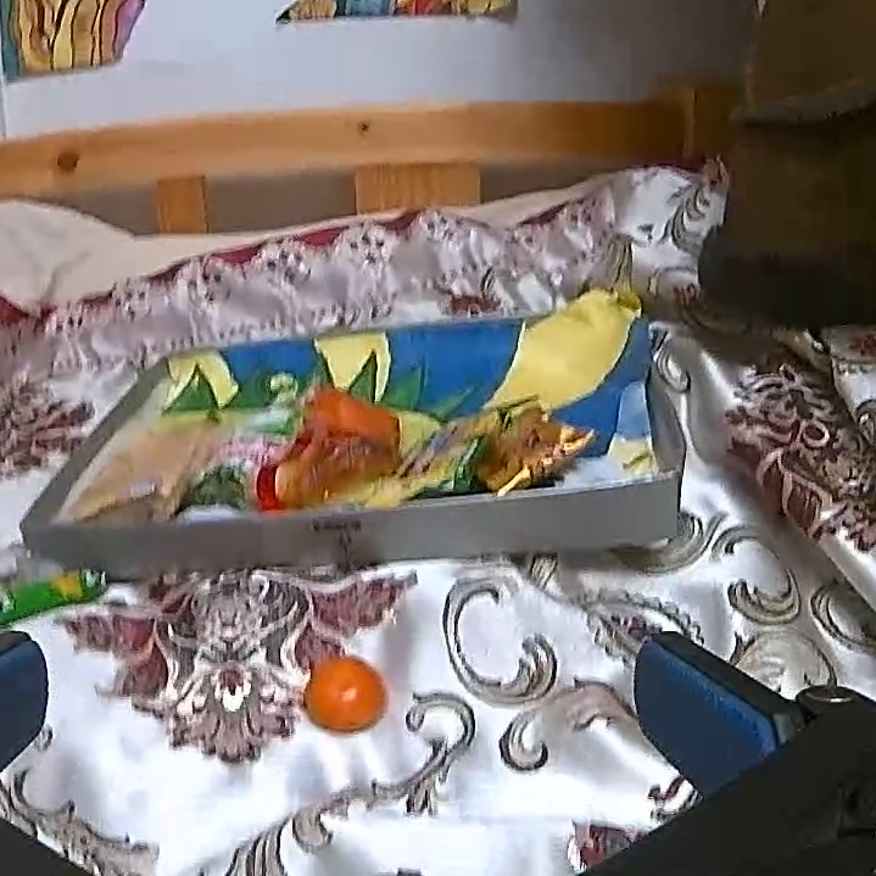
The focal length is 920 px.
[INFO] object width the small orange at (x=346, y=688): 1.4 in
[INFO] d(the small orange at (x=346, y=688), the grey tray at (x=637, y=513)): 6.4 in
